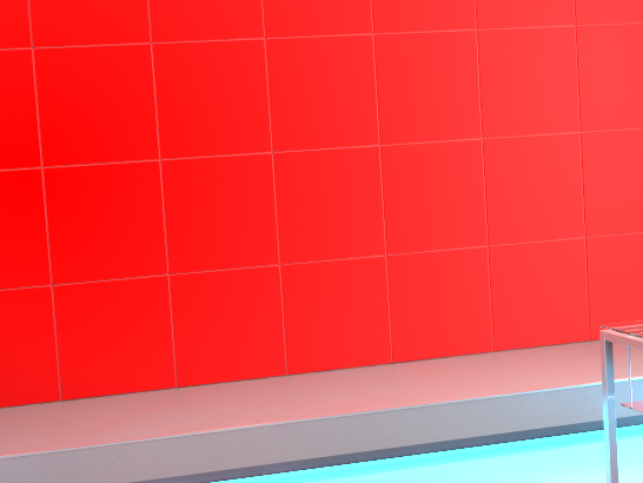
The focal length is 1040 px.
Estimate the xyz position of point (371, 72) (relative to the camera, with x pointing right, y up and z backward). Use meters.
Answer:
(0.22, 0.76, -4.71)

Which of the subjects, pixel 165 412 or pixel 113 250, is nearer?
pixel 165 412

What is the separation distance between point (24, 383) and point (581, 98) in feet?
9.40

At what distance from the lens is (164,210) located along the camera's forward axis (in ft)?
14.7

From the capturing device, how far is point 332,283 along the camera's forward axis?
15.5 feet

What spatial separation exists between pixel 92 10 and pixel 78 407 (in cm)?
167

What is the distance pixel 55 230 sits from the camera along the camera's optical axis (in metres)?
4.37

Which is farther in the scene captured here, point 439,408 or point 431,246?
point 431,246

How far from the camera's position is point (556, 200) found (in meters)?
5.00

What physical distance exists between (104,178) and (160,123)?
1.12ft

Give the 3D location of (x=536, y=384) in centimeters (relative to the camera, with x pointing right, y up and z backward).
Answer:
(86, -57, -425)

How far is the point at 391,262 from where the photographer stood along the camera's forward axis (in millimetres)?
4794

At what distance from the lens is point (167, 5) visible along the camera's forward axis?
4.44 metres

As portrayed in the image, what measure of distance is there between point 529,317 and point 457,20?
143 centimetres

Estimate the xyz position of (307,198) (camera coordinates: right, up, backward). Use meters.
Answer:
(-0.06, 0.19, -4.66)

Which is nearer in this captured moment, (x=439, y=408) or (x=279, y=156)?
(x=439, y=408)

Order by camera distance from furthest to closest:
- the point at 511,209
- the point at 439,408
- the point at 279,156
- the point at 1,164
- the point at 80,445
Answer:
1. the point at 511,209
2. the point at 279,156
3. the point at 1,164
4. the point at 439,408
5. the point at 80,445

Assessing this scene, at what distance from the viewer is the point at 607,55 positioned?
5.03 meters

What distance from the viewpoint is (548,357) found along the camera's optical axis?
4.77m

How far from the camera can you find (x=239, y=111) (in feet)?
14.9

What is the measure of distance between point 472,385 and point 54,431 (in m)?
1.67

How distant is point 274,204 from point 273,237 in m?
0.15

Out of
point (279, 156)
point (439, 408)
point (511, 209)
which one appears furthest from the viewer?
point (511, 209)
